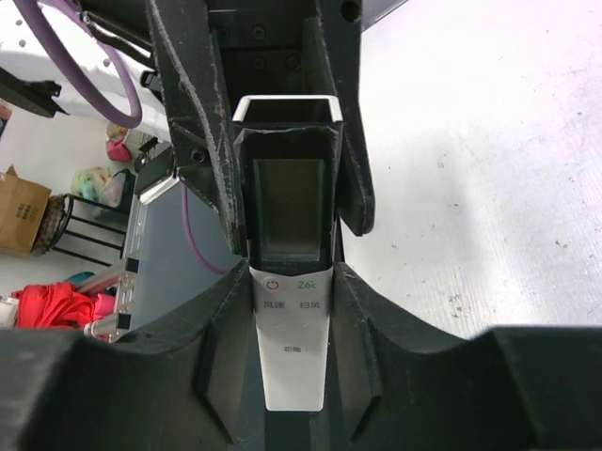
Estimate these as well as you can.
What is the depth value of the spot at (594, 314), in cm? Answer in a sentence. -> In this image, the depth of the spot at (594, 314) is roughly 28.4 centimetres.
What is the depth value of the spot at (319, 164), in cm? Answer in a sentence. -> In this image, the depth of the spot at (319, 164) is roughly 10.6 centimetres.
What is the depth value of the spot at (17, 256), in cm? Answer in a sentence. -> In this image, the depth of the spot at (17, 256) is roughly 189.7 centimetres.
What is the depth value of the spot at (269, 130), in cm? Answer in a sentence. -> In this image, the depth of the spot at (269, 130) is roughly 9.8 centimetres.
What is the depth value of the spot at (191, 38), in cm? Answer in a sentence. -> In this image, the depth of the spot at (191, 38) is roughly 11.9 centimetres.
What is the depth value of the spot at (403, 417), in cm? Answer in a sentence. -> In this image, the depth of the spot at (403, 417) is roughly 6.3 centimetres.
